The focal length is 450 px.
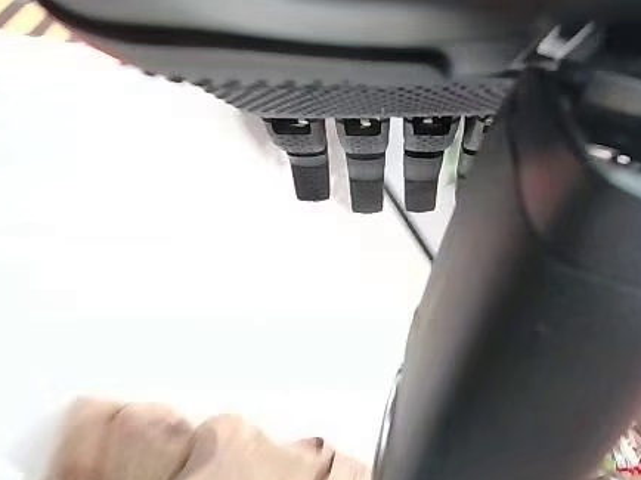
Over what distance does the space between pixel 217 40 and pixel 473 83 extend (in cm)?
3.7

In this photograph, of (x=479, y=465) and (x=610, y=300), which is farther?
(x=479, y=465)

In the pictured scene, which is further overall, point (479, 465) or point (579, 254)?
point (479, 465)

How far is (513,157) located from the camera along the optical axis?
5.7 cm

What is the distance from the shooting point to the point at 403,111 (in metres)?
0.09

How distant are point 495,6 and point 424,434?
0.07m

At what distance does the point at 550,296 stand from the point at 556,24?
0.03 m

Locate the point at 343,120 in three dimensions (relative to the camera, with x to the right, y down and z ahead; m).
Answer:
(0.007, -0.036, 0.133)

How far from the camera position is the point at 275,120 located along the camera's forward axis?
0.13 m

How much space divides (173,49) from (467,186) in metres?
0.05

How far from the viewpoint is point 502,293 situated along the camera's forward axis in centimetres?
6.2

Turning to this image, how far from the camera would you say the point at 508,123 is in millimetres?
59

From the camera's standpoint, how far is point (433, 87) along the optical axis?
0.226ft

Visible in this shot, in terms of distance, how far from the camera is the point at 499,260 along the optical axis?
0.06 metres

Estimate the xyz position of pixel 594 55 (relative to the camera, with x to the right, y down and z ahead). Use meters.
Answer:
(0.032, -0.022, 0.049)

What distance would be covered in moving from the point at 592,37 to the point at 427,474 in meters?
0.08

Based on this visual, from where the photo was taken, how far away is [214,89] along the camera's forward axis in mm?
82

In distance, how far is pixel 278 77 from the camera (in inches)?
2.82

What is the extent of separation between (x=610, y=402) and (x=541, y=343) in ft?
0.05

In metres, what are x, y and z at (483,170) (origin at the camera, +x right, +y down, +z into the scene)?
(0.025, -0.011, 0.066)

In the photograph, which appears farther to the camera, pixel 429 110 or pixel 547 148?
pixel 429 110
